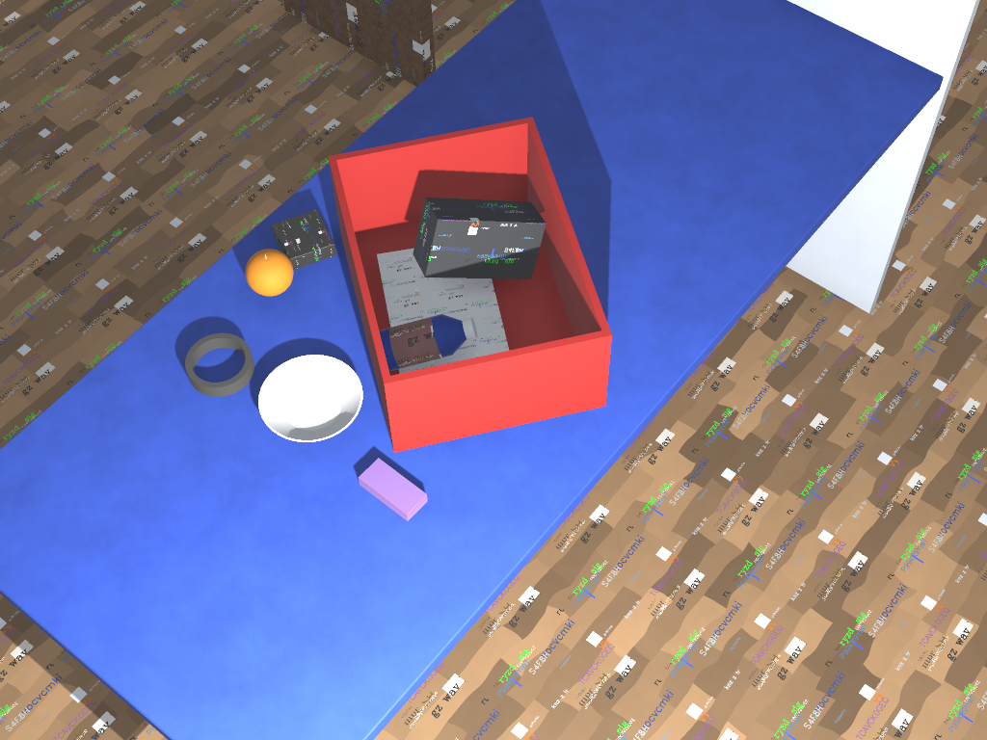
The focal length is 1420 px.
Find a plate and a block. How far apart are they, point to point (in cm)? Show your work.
Plate: at (310, 398), depth ≈ 198.5 cm
Block: at (392, 489), depth ≈ 188.3 cm
Offset across the image ≈ 17.0 cm
Depth offset = 198.5 - 188.3 = 10.2 cm
Total distance = √(offset across the image² + depth offset²) = √(17.0² + 10.2²) = 19.8 cm
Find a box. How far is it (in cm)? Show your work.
Location: (478, 238)
Opposite edges: (416, 236), (540, 241)
Span in pixels = √((540 - 416)² + (241 - 236)²) = 124 px
Physical span ≈ 17.8 cm
Distance from the camera = focal length × physical span / span in pixels = 1420 × 17.8 / 124 = 203.8 cm
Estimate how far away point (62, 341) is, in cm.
284.3
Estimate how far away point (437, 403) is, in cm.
186.3
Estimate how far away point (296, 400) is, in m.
1.984
